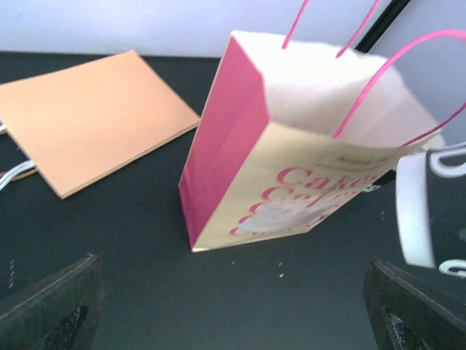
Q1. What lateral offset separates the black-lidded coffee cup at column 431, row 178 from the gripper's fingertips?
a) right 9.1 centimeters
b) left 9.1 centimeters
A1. a) right 9.1 centimeters

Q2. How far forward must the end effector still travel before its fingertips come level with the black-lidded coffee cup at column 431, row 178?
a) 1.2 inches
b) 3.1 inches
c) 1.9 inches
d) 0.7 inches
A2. c) 1.9 inches

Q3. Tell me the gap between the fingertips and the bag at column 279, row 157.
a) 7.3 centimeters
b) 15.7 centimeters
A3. b) 15.7 centimeters

